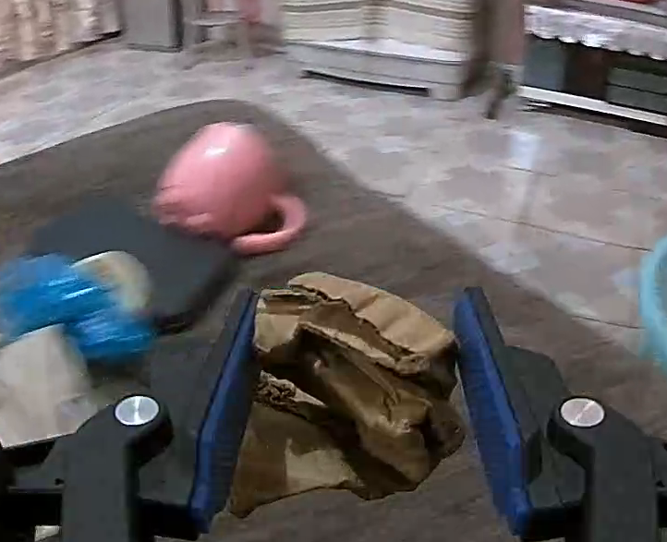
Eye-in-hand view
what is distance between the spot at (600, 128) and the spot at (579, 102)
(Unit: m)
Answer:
Roughly 0.125 meters.
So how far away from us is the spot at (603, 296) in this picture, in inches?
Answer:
Close to 44.4 inches.
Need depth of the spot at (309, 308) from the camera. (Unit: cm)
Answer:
It's roughly 11.7 centimeters from the lens.
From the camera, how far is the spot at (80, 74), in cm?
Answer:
Around 235.0 centimeters.
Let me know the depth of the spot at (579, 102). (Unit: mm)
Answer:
Close to 1878 millimeters.
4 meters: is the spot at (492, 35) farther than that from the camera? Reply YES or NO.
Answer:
NO
